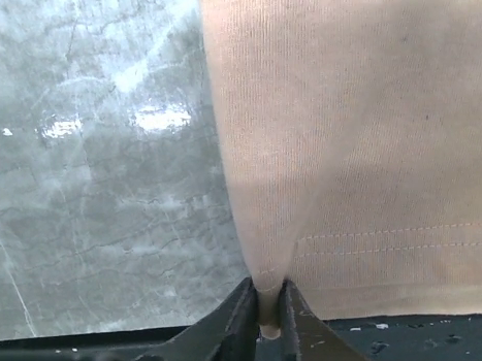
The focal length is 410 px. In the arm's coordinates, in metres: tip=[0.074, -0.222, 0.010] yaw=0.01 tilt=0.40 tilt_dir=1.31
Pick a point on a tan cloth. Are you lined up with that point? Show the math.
Tan cloth: pixel (417, 138)
Spot straight below the gripper: (268, 287)
Gap right in the image: about 0.046 m
Gap up in the image: about 0.056 m
Image right, in the arm's axes = (cos(yaw), sin(yaw)) = (cos(0.01), sin(0.01)) = (1.000, 0.010)
Image up, in the arm's axes = (-sin(yaw), cos(yaw)) = (-0.010, 1.000)
Move = gap right * image right + gap up * image up = 0.046 * (1.000, 0.010) + 0.056 * (-0.010, 1.000) = (0.045, 0.056) m
New position = tip + move = (0.074, -0.222) + (0.045, 0.056) = (0.119, -0.166) m
Distance to move = sqrt(0.045^2 + 0.056^2) = 0.072 m
Lined up (within 0.02 m)? 0.072 >= 0.02, so no
